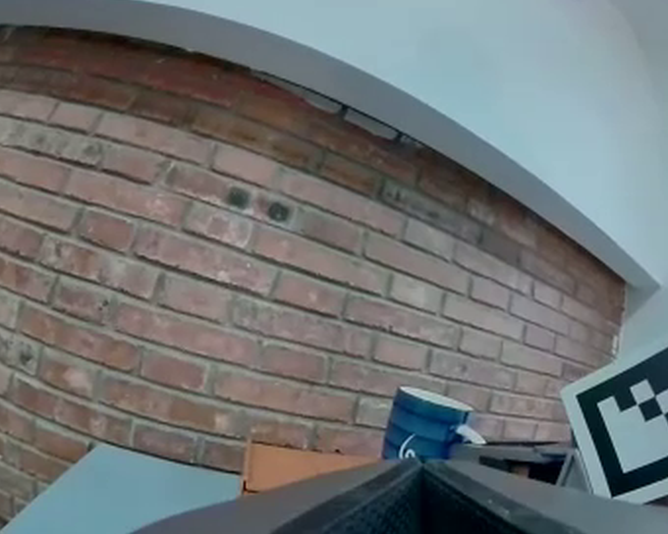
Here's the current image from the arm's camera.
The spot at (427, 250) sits 55.9 cm from the camera.
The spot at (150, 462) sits 38.6 cm from the camera.
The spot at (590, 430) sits 8.5 cm from the camera.
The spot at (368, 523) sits 6.5 cm from the camera.
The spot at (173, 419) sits 42.3 cm from the camera.
